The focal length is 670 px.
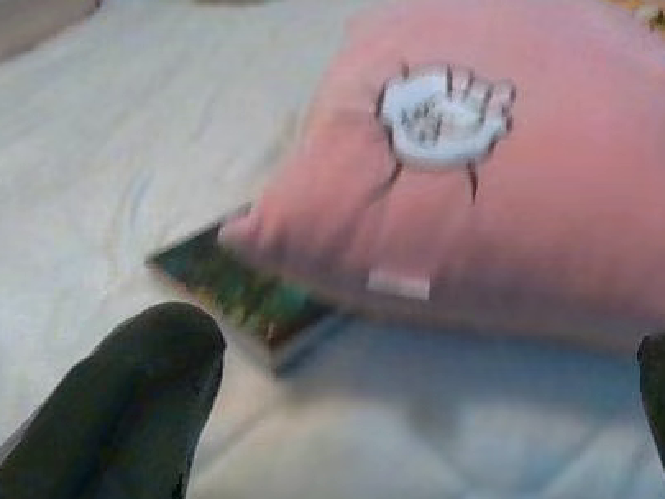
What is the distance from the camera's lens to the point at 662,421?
0.303 ft

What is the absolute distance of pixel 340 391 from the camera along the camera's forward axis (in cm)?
36.1

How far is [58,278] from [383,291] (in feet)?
0.91

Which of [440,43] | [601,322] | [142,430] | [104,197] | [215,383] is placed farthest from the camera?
[104,197]

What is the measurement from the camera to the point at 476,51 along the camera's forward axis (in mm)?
370

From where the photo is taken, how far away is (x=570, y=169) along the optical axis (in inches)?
11.80

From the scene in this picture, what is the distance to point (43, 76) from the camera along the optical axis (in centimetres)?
93.6

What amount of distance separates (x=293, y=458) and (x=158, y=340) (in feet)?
0.91

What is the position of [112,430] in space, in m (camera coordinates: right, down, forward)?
(-0.022, 0.018, 0.068)

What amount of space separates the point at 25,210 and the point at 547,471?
46.6 cm

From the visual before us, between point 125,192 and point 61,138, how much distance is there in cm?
18.7

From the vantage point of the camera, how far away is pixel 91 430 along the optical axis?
0.07m

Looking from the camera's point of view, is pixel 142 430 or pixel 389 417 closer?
pixel 142 430

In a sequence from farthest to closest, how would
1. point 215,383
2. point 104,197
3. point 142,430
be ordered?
point 104,197, point 215,383, point 142,430

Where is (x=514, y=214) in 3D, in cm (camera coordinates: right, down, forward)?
(8.1, -1.5, 29.3)

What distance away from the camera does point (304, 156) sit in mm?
324

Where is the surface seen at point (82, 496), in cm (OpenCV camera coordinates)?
(-2.3, 2.3, 6.1)

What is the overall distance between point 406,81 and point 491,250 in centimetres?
11.2

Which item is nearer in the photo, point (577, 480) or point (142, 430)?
point (142, 430)

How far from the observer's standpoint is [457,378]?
0.35 m

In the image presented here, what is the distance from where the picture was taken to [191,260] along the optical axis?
0.45m

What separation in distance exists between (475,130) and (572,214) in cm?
6.3

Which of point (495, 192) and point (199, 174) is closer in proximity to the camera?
point (495, 192)
